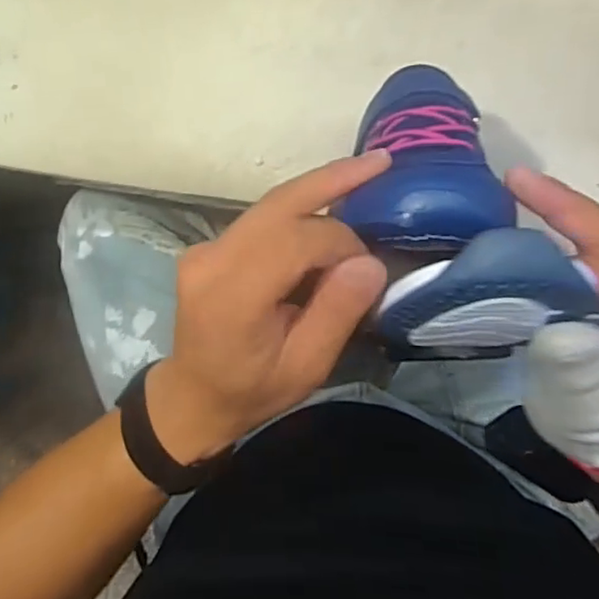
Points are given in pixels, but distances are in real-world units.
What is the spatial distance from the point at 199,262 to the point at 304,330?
0.182 ft

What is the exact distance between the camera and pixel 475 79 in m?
0.482

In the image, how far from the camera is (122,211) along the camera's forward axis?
632 mm

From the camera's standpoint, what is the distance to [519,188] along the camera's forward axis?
10.89 inches

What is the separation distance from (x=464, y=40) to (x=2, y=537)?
0.476m

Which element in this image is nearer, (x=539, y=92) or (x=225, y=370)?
(x=225, y=370)

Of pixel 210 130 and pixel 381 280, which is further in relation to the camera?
pixel 210 130

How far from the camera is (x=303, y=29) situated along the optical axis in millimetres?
476

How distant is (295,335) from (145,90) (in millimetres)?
317

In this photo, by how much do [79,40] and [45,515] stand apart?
0.375 metres

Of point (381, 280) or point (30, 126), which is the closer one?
point (381, 280)

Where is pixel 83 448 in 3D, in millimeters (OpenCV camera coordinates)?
(-135, 92, 373)

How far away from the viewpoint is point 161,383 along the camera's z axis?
318 millimetres

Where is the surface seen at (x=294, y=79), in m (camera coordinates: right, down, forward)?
(-0.005, -0.180, 0.481)

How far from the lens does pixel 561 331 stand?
0.832ft

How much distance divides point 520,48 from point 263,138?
0.207 m

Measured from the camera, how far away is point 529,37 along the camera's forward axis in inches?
18.64

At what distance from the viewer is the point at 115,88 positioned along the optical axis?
0.491 meters

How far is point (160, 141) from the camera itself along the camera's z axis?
0.495m

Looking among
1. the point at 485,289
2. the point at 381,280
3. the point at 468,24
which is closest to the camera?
the point at 485,289

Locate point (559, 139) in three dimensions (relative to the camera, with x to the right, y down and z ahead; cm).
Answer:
(19.3, -12.3, 47.9)

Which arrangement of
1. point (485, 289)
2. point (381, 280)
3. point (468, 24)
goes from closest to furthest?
point (485, 289), point (381, 280), point (468, 24)

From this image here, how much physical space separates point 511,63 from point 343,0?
0.139 metres
